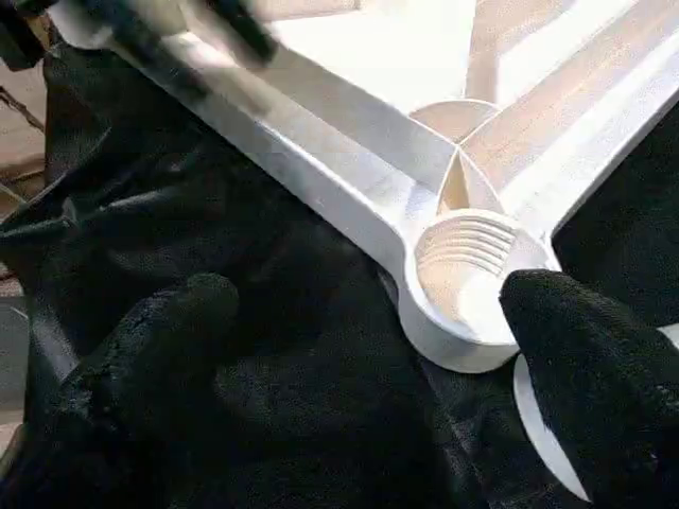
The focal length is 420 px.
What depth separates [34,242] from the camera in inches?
8.11

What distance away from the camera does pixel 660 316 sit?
0.20 meters

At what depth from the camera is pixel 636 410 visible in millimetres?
60

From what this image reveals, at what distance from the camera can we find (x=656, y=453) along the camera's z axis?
58 millimetres

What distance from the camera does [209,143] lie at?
25.4 cm

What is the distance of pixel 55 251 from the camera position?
20.6 cm

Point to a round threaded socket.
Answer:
[468,260]

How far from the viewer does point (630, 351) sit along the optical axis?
64 mm
